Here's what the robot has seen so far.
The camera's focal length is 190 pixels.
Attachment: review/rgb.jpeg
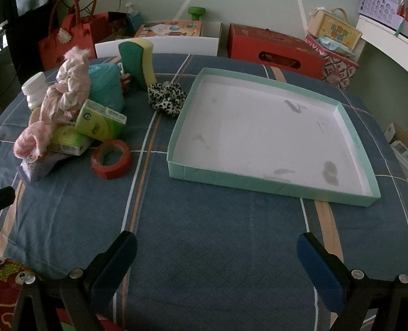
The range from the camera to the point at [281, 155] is 250 mm.
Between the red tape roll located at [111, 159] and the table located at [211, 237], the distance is 161 mm.
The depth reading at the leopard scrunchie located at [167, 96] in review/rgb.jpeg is 278 mm.
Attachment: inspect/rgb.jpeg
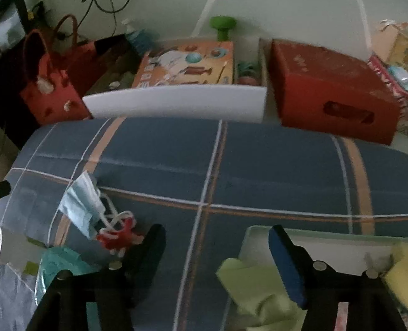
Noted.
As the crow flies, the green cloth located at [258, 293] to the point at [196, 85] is 319 mm.
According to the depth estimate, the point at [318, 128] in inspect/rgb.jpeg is 361 mm from the camera.
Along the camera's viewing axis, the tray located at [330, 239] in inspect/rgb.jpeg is 169 mm out.
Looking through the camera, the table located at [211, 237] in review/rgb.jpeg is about 180 mm away.
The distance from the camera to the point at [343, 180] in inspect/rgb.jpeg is 228 mm.
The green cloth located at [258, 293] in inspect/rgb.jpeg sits 129 mm from the camera.
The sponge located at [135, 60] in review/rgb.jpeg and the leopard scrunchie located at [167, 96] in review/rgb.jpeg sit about 104 mm from each other.
